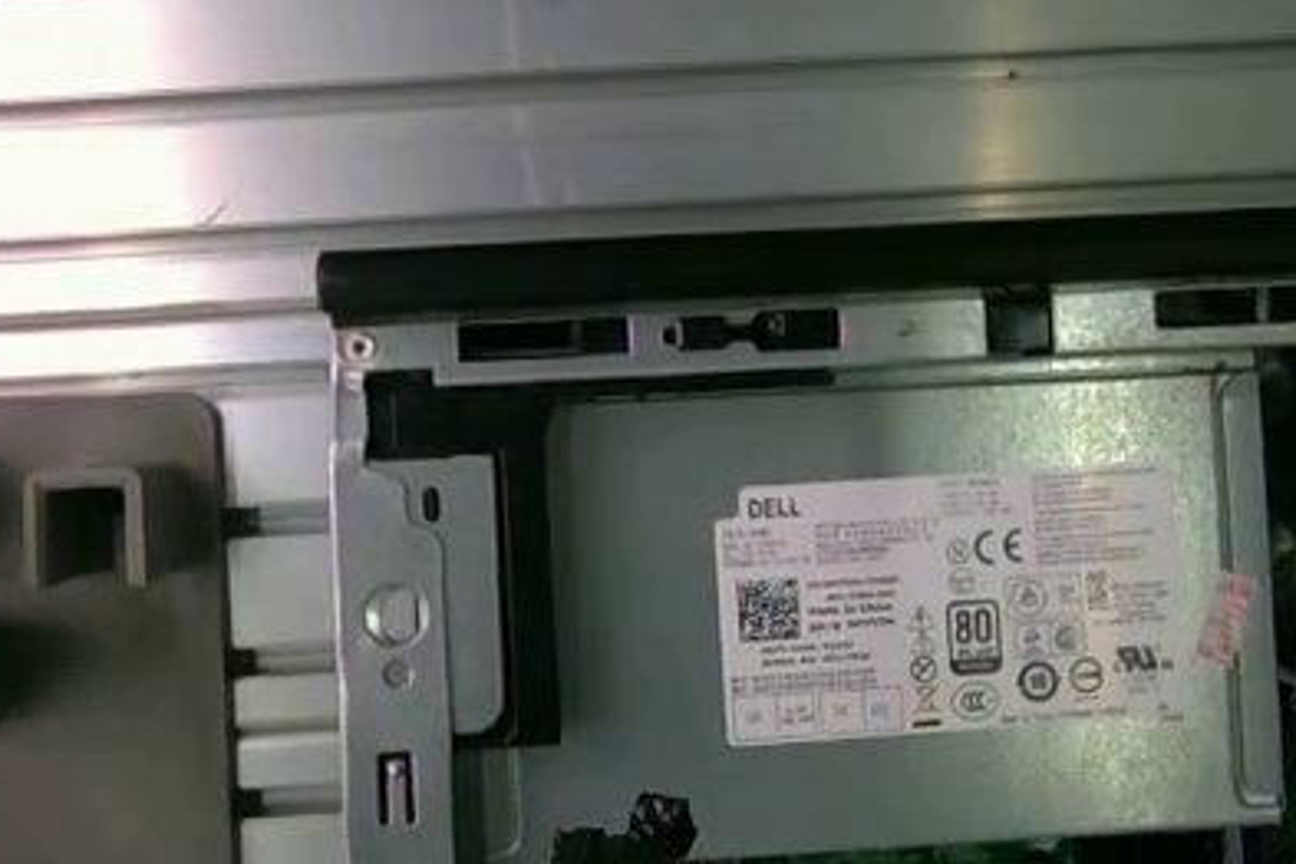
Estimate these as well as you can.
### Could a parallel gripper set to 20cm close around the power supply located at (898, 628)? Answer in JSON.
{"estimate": true}

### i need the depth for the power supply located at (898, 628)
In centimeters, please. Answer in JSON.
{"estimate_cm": 21.6}

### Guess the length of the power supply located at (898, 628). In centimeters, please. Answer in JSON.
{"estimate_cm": 11.1}

